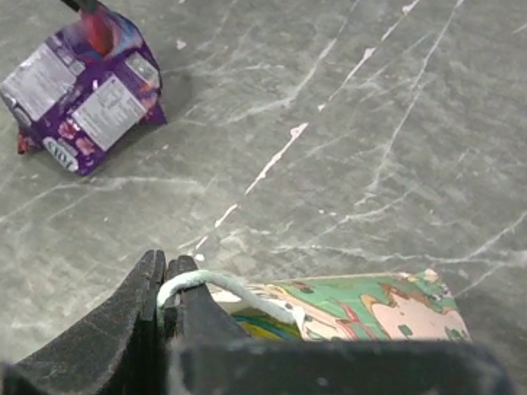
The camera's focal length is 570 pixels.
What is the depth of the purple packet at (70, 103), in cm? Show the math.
Physical size ≈ 16.8 cm
Edges: (21, 137), (150, 51)
Size in pixels = sqrt((150 - 21)^2 + (137 - 51)^2) = 155 px
Distance from the camera = focal length * physical size / size in pixels = 570 * 16.8 / 155 = 61.8 cm
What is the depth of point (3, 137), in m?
0.64
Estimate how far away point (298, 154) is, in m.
0.56
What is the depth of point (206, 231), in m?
0.55
